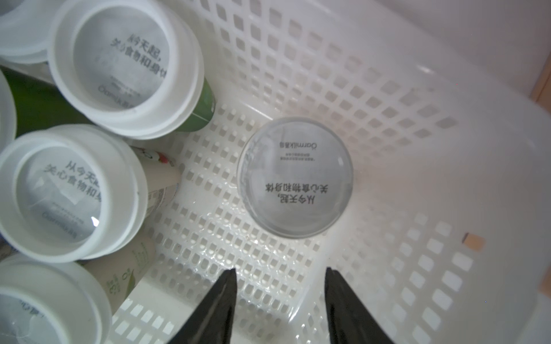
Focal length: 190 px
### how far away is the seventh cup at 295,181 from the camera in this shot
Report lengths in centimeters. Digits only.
11.6

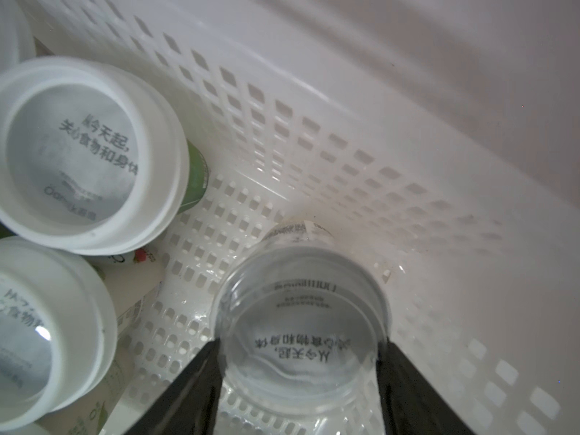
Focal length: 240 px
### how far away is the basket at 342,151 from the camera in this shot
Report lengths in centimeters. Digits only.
9.3

